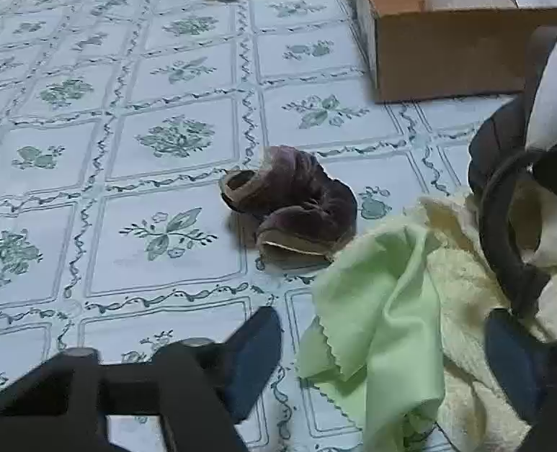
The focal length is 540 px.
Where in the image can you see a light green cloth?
(390,313)

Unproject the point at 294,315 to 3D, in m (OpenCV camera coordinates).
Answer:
(0.006, 0.039, 0.235)

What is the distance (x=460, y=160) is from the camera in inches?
11.58

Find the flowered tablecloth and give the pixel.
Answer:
(37, 135)

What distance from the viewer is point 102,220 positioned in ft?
0.963

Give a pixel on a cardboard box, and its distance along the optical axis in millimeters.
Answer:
(448, 50), 306 millimeters

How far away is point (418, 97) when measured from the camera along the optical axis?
0.333 metres

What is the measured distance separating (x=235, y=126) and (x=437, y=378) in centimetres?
23.9

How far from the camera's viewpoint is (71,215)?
301 millimetres

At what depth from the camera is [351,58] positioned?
38.2 cm

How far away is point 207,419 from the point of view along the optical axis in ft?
0.246

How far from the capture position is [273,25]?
43.8 centimetres

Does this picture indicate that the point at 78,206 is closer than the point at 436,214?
No

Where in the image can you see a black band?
(506, 227)

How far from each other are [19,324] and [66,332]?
0.032m

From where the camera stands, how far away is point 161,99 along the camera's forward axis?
37.6 centimetres

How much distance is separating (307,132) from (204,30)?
18.7cm

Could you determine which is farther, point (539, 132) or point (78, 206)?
point (78, 206)

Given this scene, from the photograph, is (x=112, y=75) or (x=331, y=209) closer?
(x=331, y=209)

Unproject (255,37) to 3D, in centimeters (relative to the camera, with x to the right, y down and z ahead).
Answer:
(-2.3, -15.4, 42.4)

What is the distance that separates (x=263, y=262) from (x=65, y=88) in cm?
25.8
